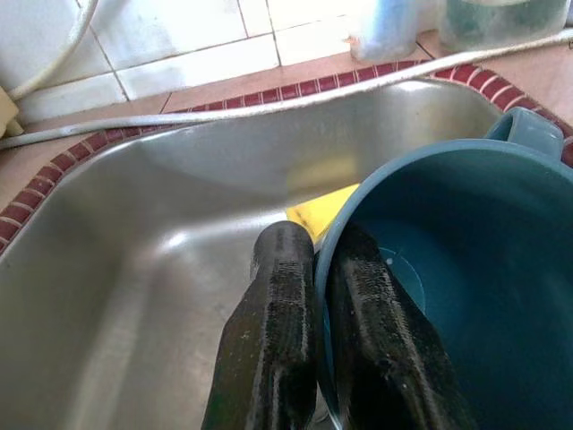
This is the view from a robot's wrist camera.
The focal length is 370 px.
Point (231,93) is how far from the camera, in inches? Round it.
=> ~15 inches
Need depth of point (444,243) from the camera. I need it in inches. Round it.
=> ~6 inches
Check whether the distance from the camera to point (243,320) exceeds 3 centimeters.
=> Yep
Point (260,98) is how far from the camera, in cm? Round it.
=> ~36 centimeters
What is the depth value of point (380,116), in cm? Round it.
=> ~36 centimeters
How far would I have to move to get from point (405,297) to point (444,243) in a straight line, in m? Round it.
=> ~0.08 meters
